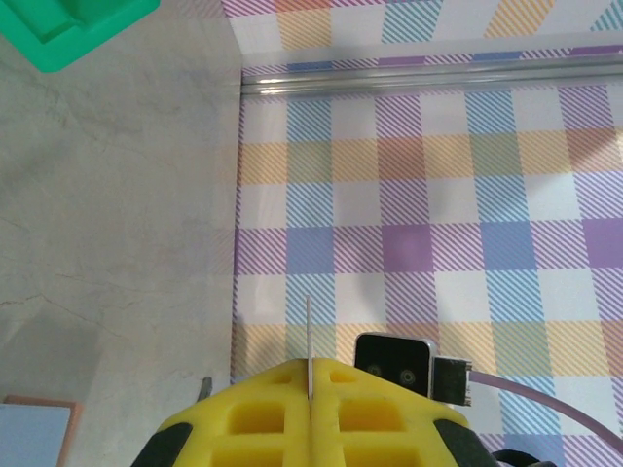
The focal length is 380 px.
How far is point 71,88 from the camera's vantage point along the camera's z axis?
243 mm

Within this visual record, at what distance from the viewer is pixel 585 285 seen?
2.129ft

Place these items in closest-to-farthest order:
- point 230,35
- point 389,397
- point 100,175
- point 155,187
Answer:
point 389,397, point 100,175, point 155,187, point 230,35

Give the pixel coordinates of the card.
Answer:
[309,341]

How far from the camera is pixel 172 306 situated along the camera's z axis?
0.39 m

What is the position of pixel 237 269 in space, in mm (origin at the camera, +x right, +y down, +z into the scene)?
(-127, 65, 705)

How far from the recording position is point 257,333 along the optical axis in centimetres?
67.4

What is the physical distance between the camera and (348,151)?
29.31 inches

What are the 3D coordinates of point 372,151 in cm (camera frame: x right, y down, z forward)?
(12.9, -16.2, 74.1)

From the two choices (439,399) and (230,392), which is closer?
(230,392)

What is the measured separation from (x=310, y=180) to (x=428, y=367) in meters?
0.57

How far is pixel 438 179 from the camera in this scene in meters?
0.72

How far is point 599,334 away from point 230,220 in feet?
2.09

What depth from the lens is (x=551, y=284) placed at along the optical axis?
65.4 cm

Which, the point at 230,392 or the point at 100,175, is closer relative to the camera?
the point at 230,392

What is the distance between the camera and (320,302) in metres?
0.68

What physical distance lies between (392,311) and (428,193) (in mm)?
230

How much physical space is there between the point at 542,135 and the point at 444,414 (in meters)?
0.81
